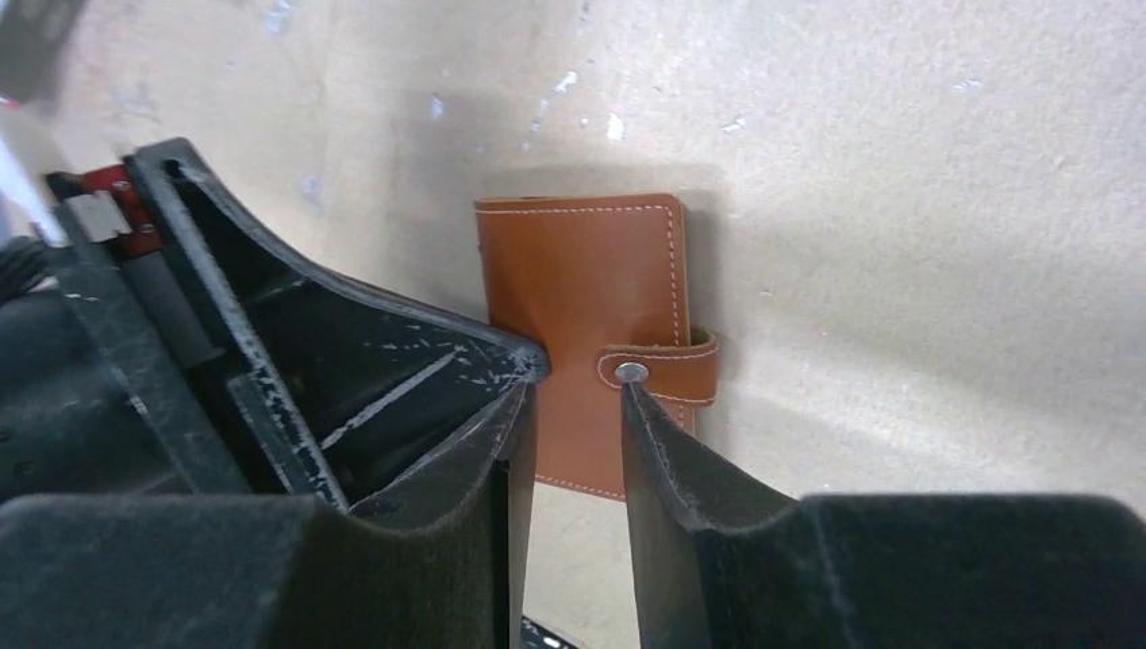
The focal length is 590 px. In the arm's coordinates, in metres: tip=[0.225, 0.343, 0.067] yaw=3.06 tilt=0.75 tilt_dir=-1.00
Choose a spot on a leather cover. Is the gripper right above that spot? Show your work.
Leather cover: at (583, 256)
Spot straight below the gripper: (637, 351)
Gap right in the image ≈ -0.018 m
Gap up in the image ≈ 0.028 m
Image right, in the arm's axes = (cos(yaw), sin(yaw)) = (cos(3.06), sin(3.06)) = (-0.997, 0.082)
Image up, in the arm's axes = (-sin(yaw), cos(yaw)) = (-0.082, -0.997)
Move = gap right × image right + gap up × image up = -0.018 × (-0.997, 0.082) + 0.028 × (-0.082, -0.997) = (0.016, -0.029) m
Target = tip + move = (0.225, 0.343) + (0.016, -0.029) = (0.241, 0.314) m
Length of the move = √(0.016² + (-0.029)²) = 0.033 m
Lined up (within 0.02 m)? 0.033 ≥ 0.02, so no
